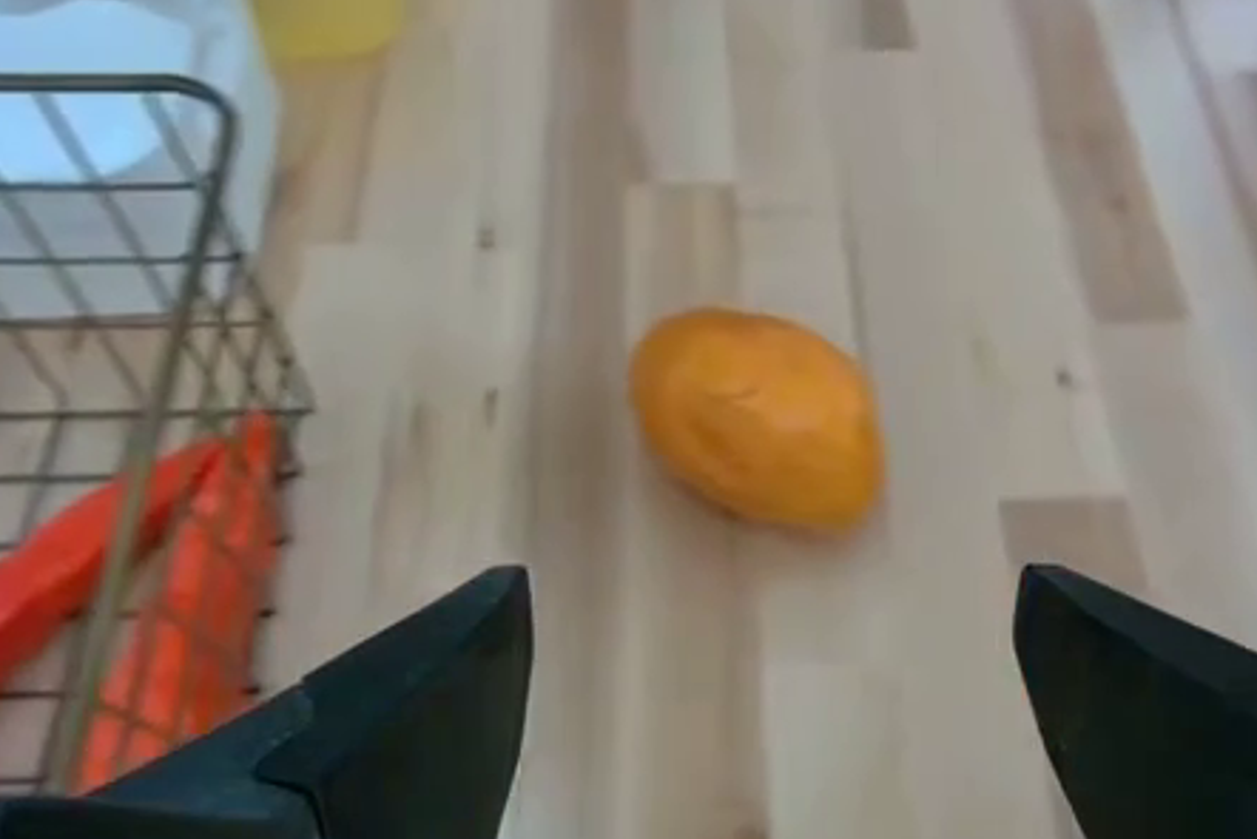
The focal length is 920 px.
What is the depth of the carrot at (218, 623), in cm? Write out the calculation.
Real span ≈ 3.1 cm
Opposite edges: (157, 594), (253, 639)
Span in pixels = √((253 − 157)² + (639 − 594)²) = 106 px
Depth = focal length × real span ÷ span in pixels = 920 × 3.1 ÷ 106 = 26.9 cm
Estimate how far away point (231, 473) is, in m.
0.30
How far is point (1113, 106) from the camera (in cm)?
40.8
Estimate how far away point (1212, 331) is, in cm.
35.6
